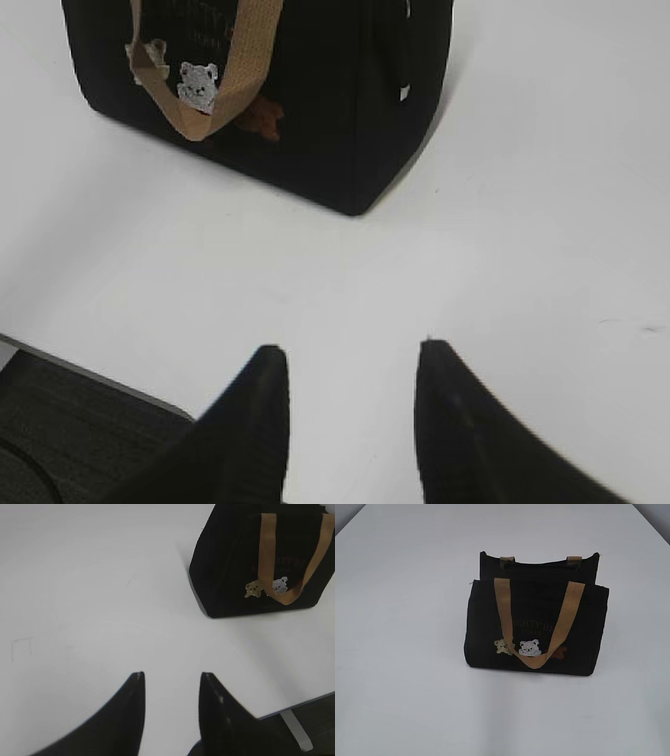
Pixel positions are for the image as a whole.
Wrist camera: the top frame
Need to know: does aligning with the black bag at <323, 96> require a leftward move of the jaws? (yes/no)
yes
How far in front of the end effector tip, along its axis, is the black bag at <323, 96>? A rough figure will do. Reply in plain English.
The approach-axis offset between the TCP and the black bag at <323, 96> is 30 cm.
